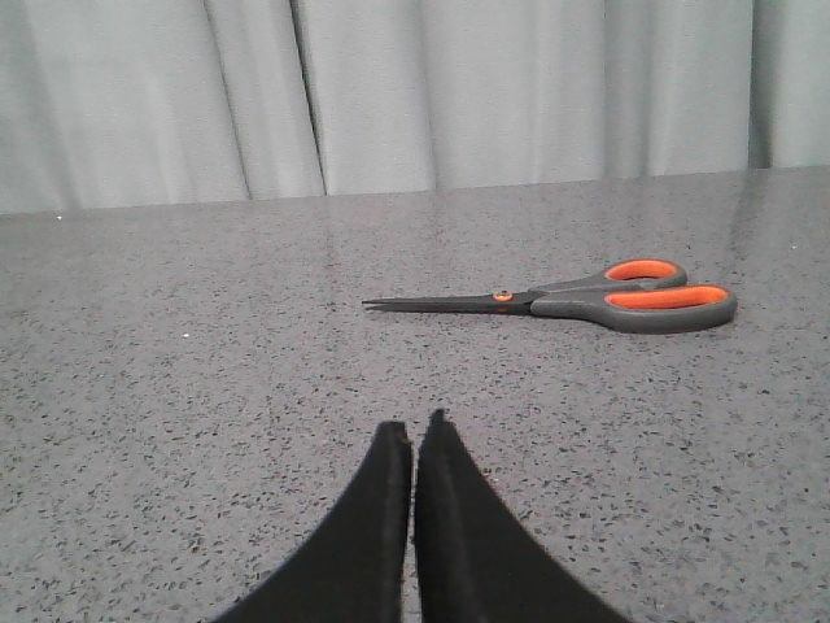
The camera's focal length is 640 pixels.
For the scissors at x=590, y=296, what's the left/right correction for the gripper? In mm, please. Answer in a sentence.
To be in line with the scissors at x=590, y=296, the fingertips should slide 99 mm to the right.
Quick check: fingertips to the scissors at x=590, y=296, along the approach axis, how far? In mm, please. Answer in a sentence.
Measured along the approach axis, the fingertips are short of the scissors at x=590, y=296 by 228 mm.
